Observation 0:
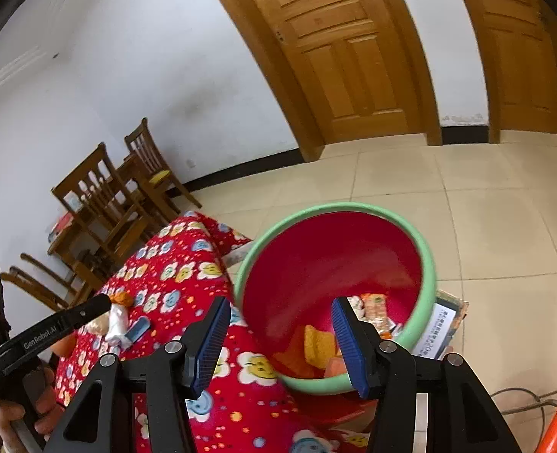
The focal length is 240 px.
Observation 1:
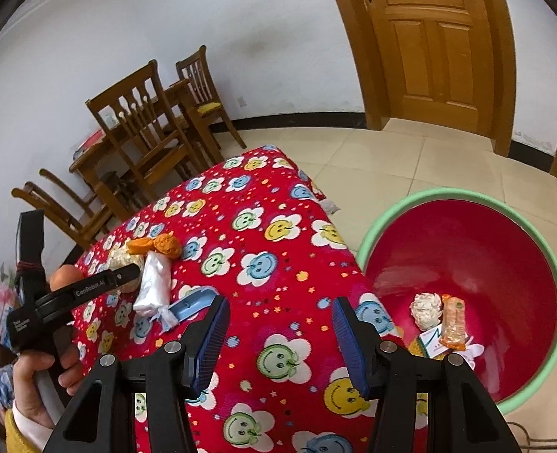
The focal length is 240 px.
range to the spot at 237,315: 0.6 ft
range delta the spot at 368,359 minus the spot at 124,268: -0.5 ft
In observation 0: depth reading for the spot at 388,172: 3.9 ft
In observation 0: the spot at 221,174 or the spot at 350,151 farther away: the spot at 221,174
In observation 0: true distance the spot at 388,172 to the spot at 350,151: 1.4 ft
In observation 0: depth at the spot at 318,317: 1.4 ft
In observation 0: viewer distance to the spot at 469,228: 2.3 ft
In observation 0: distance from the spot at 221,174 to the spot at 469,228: 6.3 ft
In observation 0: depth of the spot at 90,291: 3.5 ft
